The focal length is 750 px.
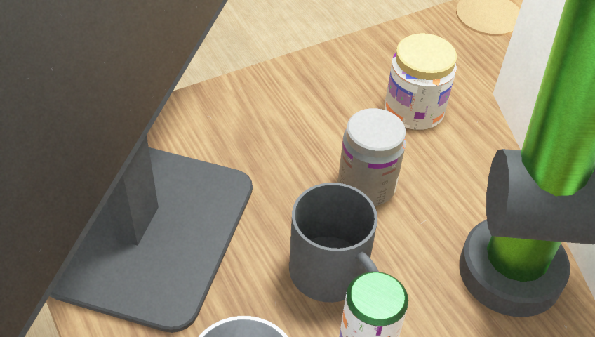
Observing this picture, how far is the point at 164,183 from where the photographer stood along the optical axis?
2.827 feet

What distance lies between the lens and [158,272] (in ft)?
2.568

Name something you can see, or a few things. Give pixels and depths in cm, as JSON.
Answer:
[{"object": "coaster", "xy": [488, 16], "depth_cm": 110.2}, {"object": "mug", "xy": [333, 228], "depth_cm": 81.7}]

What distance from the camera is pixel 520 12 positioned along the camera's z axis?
892mm

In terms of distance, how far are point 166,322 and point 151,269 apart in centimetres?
6.6

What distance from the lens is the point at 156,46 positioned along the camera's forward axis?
27.22 inches

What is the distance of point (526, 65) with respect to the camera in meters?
0.892

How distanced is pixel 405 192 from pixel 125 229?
0.325 meters

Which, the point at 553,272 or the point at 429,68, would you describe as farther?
the point at 429,68

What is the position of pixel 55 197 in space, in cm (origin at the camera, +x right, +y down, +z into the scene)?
(-18.5, 2.2, 57.0)

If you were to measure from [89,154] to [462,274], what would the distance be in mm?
412

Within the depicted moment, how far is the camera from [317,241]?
32.41 inches

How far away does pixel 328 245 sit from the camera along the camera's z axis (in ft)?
2.693

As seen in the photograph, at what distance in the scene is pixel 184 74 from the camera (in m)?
1.996

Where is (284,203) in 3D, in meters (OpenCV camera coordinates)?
(-0.015, 0.041, 0.862)

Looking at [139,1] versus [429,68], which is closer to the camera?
[139,1]

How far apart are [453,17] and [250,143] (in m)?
0.392

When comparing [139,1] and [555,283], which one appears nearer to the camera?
[139,1]
